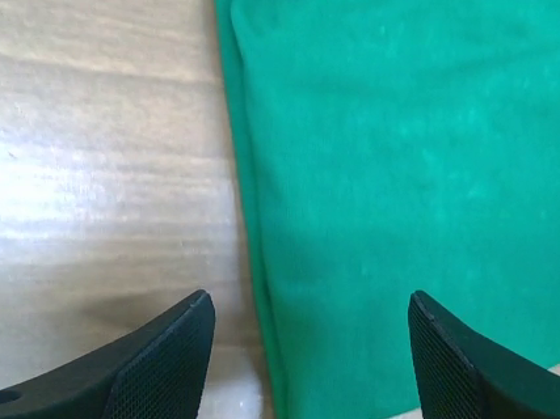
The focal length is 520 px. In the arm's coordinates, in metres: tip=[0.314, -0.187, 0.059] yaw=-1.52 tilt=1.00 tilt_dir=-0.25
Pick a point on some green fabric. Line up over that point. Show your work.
Green fabric: pixel (462, 98)
Where the gripper would land: (269, 297)
Offset right in the picture ≈ 0.084 m
Offset up in the picture ≈ 0.083 m
Picture right, in the arm's axes = (cos(yaw), sin(yaw)) = (cos(-1.52), sin(-1.52)) = (0.051, -0.999)
Picture up, in the arm's axes = (-sin(yaw), cos(yaw)) = (0.999, 0.051)
Move = offset right × picture right + offset up × picture up = 0.084 × (0.051, -0.999) + 0.083 × (0.999, 0.051) = (0.087, -0.080) m
Goal = tip + move = (0.314, -0.187) + (0.087, -0.080) = (0.401, -0.267) m
Distance to move = √(0.087² + (-0.080)²) = 0.118 m
Lined up to begin with (within 0.02 m)? 0.118 ≥ 0.02, so no
